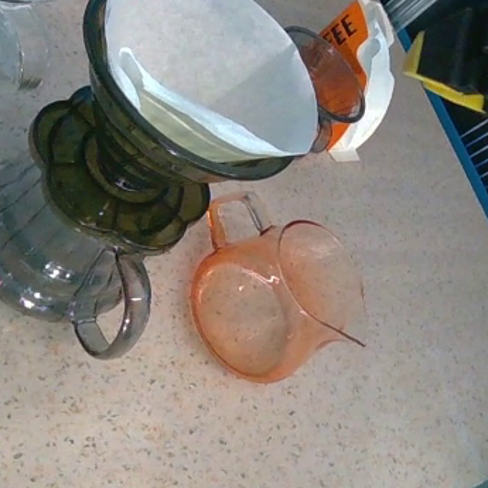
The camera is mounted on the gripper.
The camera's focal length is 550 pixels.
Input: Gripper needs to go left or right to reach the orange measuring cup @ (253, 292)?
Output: right
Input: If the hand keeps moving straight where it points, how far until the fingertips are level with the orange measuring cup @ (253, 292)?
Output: 11.4in
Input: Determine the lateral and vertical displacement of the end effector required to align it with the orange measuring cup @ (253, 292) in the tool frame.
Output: 0.9in to the right; 7.2in down
